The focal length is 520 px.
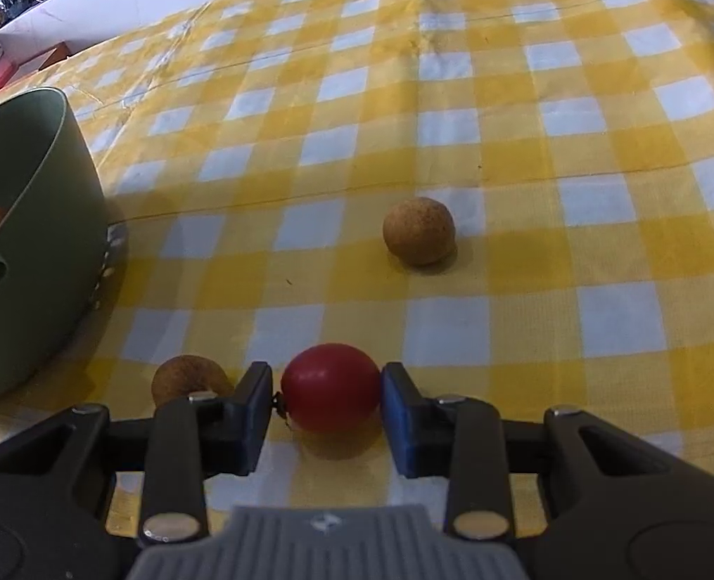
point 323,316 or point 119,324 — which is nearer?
point 323,316

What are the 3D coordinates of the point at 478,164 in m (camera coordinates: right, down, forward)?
(0.055, -0.056, 0.230)

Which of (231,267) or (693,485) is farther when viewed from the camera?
(231,267)

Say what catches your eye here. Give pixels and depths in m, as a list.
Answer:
- red tomato (333, 389): 0.143 m
- brown fruit (188, 377): 0.180 m
- yellow-and-white checked cloth (617, 127): 0.218 m

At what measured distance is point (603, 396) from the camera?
156mm

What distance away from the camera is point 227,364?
20.4 cm

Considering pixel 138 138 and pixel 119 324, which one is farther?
pixel 138 138

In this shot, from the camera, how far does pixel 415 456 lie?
0.329 feet

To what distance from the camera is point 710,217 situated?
175mm

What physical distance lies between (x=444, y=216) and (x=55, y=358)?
0.647 feet

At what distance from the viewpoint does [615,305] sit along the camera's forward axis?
0.172 meters

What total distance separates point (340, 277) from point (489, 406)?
12.4 centimetres

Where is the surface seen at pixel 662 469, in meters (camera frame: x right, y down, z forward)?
(0.046, 0.028, 0.066)

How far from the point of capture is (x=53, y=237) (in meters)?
0.198

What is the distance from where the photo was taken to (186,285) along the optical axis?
23.7cm

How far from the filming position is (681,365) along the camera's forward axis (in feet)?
0.497

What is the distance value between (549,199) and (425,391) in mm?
97

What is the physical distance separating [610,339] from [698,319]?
3.5 centimetres
